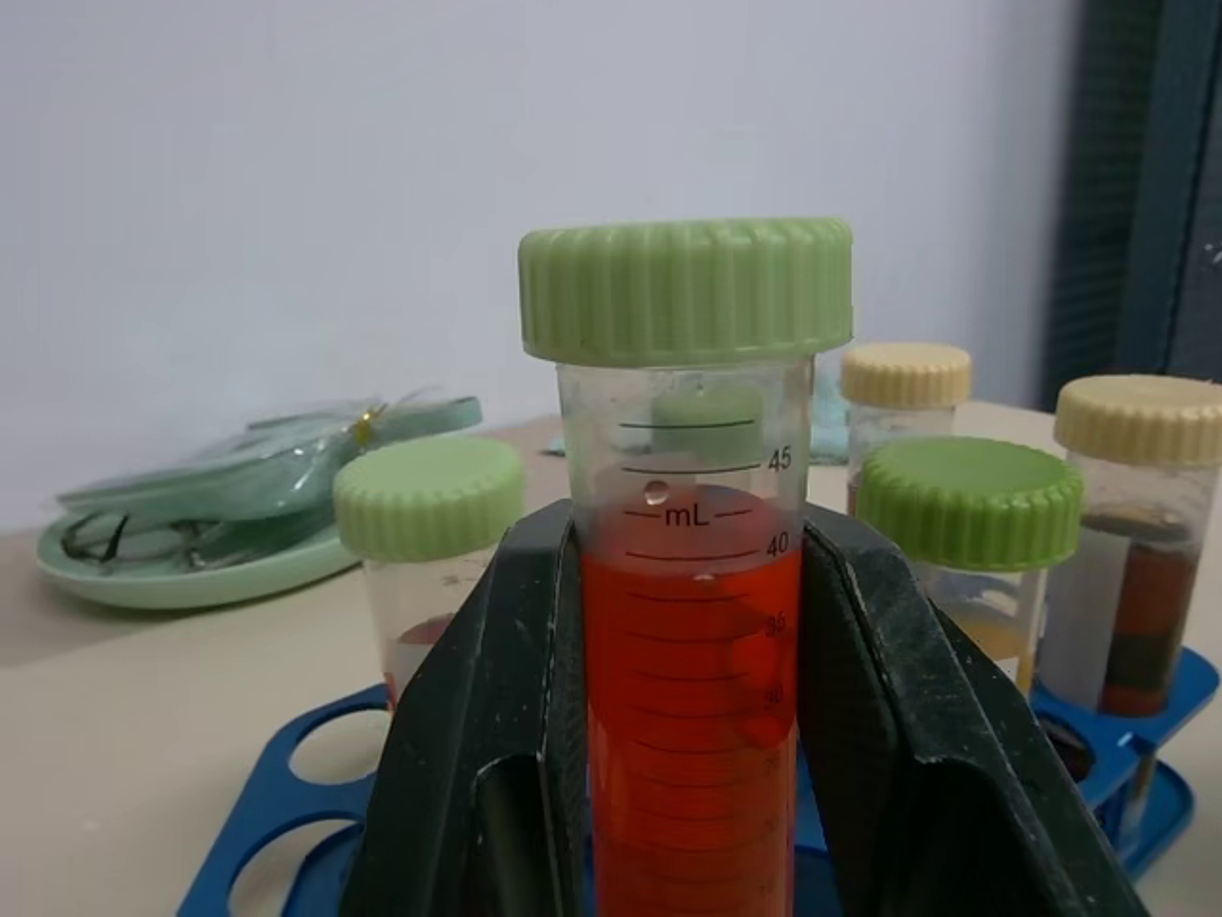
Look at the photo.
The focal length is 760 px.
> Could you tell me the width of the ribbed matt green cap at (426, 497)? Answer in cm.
3.5
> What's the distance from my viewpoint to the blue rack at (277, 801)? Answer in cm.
16.7
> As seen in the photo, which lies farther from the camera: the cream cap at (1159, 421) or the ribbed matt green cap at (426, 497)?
cream cap
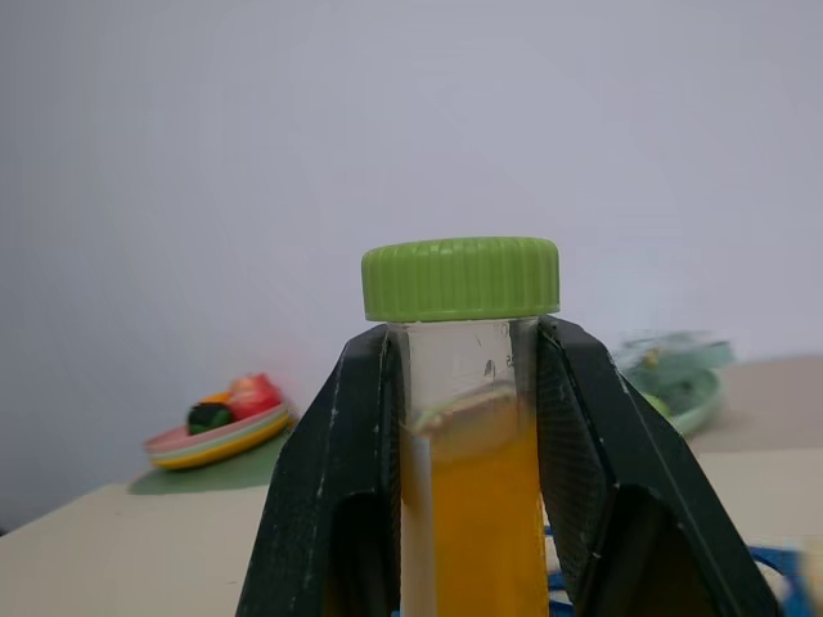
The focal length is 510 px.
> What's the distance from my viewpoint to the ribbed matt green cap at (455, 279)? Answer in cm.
7.5
